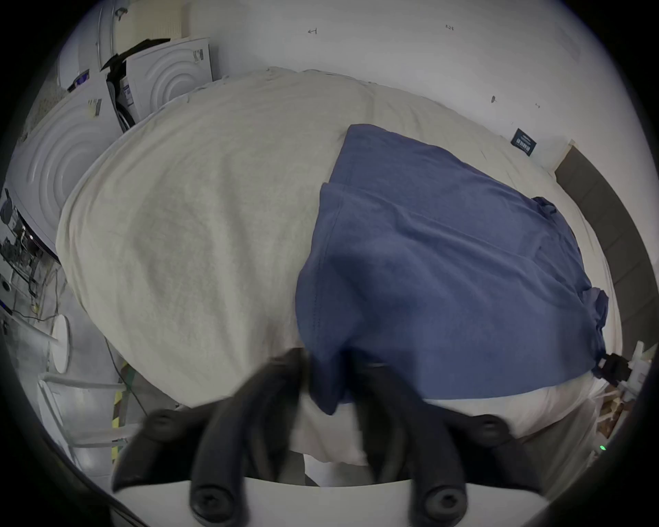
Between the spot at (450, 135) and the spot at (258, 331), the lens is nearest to the spot at (258, 331).
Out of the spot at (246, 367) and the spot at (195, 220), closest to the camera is the spot at (246, 367).
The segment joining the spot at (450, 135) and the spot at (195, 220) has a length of 49.3 cm.
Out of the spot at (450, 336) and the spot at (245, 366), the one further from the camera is the spot at (450, 336).
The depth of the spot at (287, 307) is 12.9 cm.
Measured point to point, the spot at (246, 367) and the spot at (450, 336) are 16.4 cm apart.
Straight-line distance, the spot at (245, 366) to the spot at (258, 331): 2.5 cm.
